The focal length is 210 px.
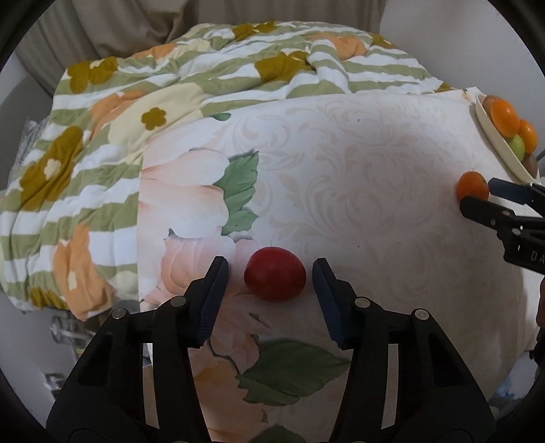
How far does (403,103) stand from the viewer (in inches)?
7.80

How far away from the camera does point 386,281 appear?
118mm

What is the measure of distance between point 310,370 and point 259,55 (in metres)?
0.78

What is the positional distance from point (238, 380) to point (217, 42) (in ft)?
3.18

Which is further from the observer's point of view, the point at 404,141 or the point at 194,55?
the point at 194,55

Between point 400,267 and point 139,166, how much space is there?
507 millimetres

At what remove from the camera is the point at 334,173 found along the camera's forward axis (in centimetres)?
15.5

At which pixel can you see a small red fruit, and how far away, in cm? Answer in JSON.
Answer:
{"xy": [275, 278], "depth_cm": 10.2}

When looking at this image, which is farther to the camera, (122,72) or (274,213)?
(122,72)

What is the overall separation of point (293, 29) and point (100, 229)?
1.02 metres

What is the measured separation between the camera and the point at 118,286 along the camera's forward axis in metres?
0.32

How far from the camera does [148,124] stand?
42.4 cm

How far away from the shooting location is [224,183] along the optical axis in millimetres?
154

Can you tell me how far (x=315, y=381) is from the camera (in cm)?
9.4

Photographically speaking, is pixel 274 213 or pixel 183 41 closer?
pixel 274 213

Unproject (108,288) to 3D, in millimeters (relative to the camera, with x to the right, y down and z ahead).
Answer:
(-344, 168, 319)

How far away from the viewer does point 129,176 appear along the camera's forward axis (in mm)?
399

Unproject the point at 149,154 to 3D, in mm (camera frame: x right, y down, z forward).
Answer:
(-115, -51, 169)
